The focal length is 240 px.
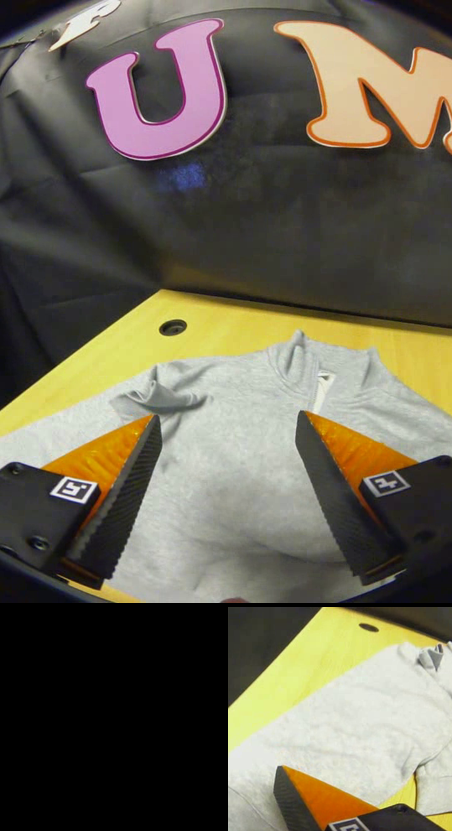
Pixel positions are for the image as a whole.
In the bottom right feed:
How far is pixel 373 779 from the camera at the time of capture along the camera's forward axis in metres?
0.221

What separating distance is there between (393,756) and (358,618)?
0.477 m

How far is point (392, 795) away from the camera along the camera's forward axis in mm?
215

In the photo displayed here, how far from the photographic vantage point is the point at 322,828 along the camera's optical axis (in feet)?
0.310

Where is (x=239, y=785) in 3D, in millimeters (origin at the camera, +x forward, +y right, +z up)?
(161, -70, -60)

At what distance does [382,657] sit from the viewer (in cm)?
40.3

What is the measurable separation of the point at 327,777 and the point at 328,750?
0.033 meters

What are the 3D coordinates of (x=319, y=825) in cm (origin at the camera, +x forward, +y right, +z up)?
(9.6, -0.2, -5.4)

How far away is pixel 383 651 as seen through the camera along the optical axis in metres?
0.422

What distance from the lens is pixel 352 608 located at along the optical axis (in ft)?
2.053

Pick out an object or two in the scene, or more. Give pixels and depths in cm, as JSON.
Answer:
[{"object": "sweatshirt", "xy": [368, 729], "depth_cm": 26.7}]

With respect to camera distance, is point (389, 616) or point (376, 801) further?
point (389, 616)

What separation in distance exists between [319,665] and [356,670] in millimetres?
58

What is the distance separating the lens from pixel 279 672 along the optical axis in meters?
0.301

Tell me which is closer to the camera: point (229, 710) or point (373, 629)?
point (229, 710)

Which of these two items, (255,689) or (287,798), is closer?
(287,798)

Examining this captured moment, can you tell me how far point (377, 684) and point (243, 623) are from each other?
462 mm

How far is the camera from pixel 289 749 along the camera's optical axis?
0.209 metres
